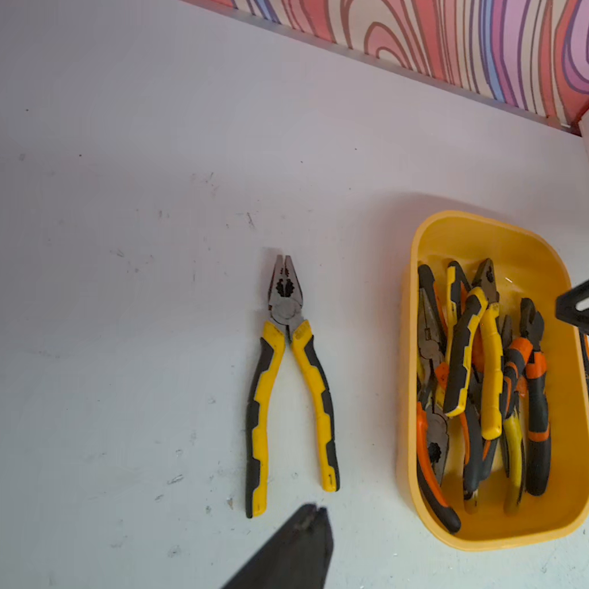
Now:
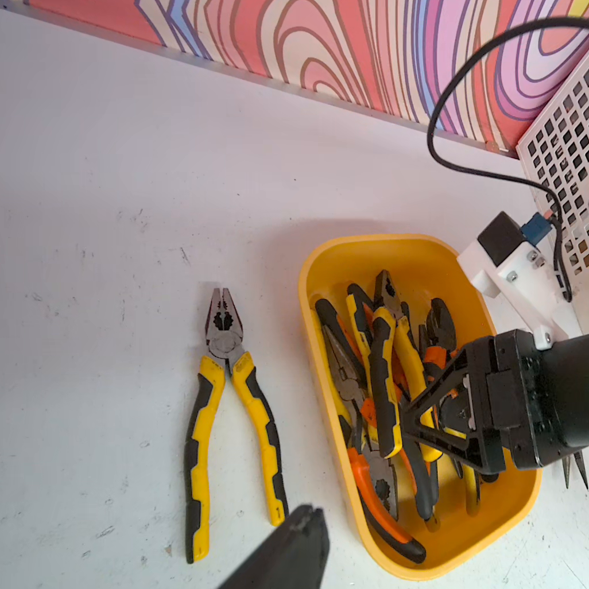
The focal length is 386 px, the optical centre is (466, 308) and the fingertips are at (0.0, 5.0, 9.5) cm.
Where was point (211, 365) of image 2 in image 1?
[273, 330]
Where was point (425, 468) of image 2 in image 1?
[480, 445]
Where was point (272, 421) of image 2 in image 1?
[328, 390]
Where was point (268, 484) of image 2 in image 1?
[321, 450]
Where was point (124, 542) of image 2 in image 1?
[192, 491]
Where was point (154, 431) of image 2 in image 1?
[220, 390]
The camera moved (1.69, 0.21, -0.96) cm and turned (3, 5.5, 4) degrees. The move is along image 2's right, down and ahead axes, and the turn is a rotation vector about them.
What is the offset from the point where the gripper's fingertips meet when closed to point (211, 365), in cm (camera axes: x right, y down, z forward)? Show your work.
Match in image 1: (273, 330)
Lens distortion: small
Corrected for the turn = (273, 330) rotated by (-3, -5.5, -4) degrees = (226, 368)
Disparity in x = 226 - 211 = 15 px
Pixels from centre = 226 - 466 = -240 px
Depth = (focal length * move right - pixels from centre * move ahead) / disparity = (386 * 1.69 - (-240) * (-0.96)) / 15 = (652.34 - 230.4) / 15 = 421.94 / 15 = 28.1 cm
Right of the camera: about -18.6 cm
Down from the camera: about 3.9 cm
From the fingertips = (right, down, depth) - fingertips = (-18.6, 3.9, 28.1) - (0.0, 5.0, 9.5) = (-18.6, -1.1, 18.6) cm
If I closed now, would that point be between the fingertips? no
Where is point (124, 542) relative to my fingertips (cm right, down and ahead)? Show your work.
Match in image 1: (192, 491)
Lens distortion: small, but non-square pixels can throw off triangulation
Depth: about 23.1 cm
Right of the camera: about -20.6 cm
Down from the camera: about 13.2 cm
From the fingertips = (right, down, depth) - fingertips = (-20.6, 13.2, 23.1) - (0.0, 5.0, 9.5) = (-20.6, 8.2, 13.6) cm
If I closed now, would that point be between the fingertips? no
